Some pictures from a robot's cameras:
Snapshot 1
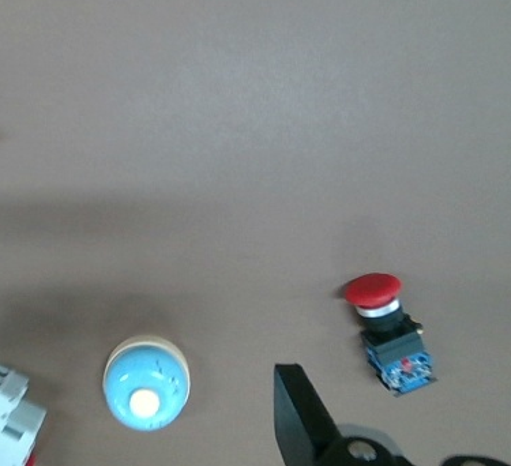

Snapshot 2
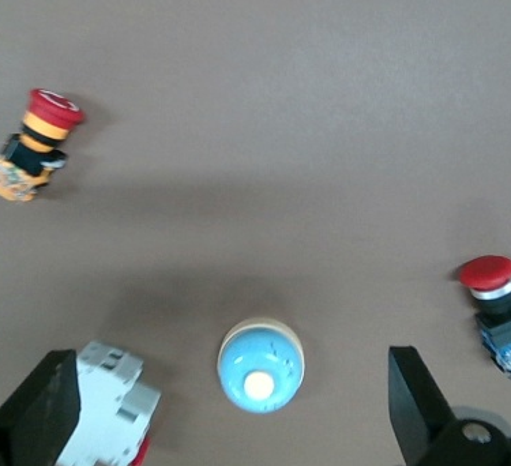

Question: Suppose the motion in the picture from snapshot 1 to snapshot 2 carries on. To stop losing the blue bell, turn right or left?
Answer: Right.

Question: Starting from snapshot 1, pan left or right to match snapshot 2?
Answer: Left.

